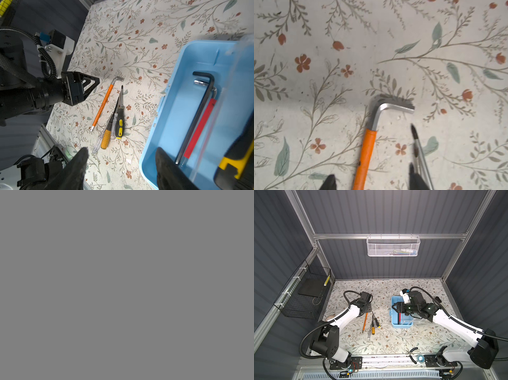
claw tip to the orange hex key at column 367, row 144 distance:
3 inches.
